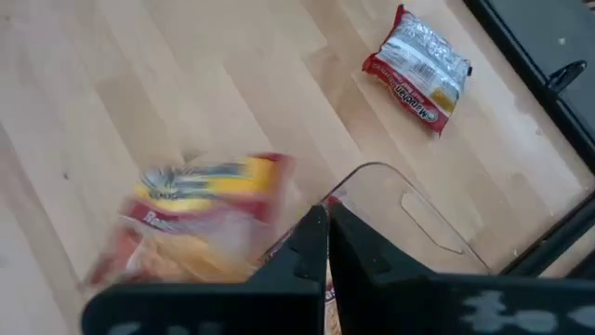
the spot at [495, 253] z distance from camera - 365 millimetres
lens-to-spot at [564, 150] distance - 423 millimetres
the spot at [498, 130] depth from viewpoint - 412 millimetres
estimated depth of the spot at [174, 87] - 350 millimetres
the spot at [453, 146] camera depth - 393 millimetres
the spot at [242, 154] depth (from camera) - 345 millimetres
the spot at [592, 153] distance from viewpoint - 417 millimetres
